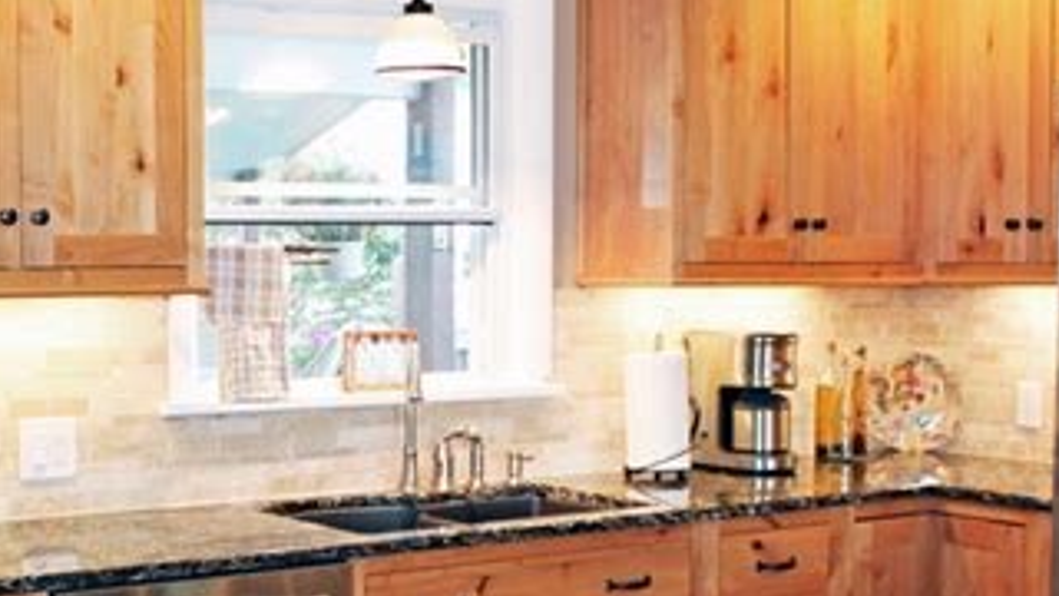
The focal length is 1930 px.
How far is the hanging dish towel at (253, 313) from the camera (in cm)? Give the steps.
Edge pixels: (248, 241), (247, 404)
Actual span ≈ 36.8 cm
Span in the image = √((248 − 247)² + (404 − 241)²) = 163 px
Distance from the camera = focal length × actual span ÷ span in the image = 1930 × 36.8 ÷ 163 = 435.7 cm
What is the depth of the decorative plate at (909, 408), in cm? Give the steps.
Edge pixels: (916, 351), (916, 452)
Actual span ≈ 28.0 cm
Span in the image = 452 − 351 = 101 px
Distance from the camera = focal length × actual span ÷ span in the image = 1930 × 28.0 ÷ 101 = 535.0 cm
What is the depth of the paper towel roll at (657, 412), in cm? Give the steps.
Edge pixels: (655, 349), (658, 473)
Actual span ≈ 30.7 cm
Span in the image = √((658 − 655)² + (473 − 349)²) = 124 px
Distance from the camera = focal length × actual span ÷ span in the image = 1930 × 30.7 ÷ 124 = 477.8 cm
